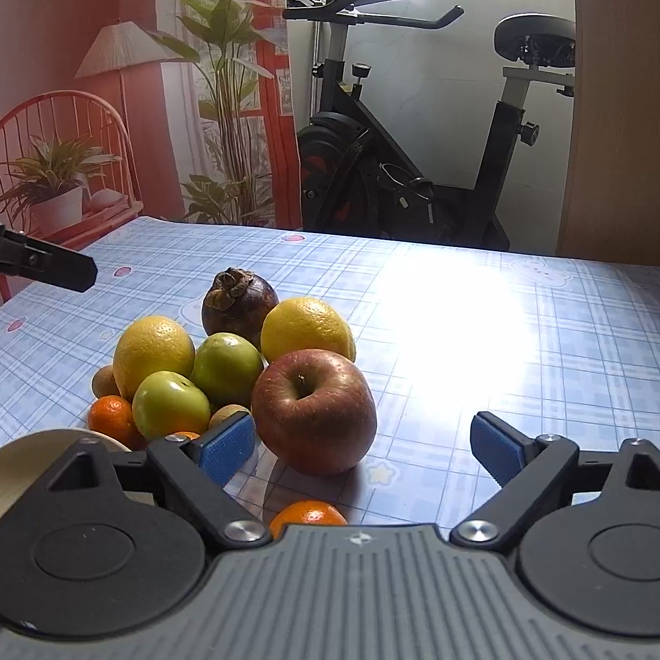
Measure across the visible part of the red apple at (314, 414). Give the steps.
Actual size ≈ 6.3 cm
Edge pixels: (298, 350), (330, 474)
Apparent size = √((330 - 298)² + (474 - 350)²) = 128 px
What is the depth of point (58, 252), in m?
0.138
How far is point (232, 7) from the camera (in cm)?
79.0
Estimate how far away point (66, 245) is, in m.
0.767
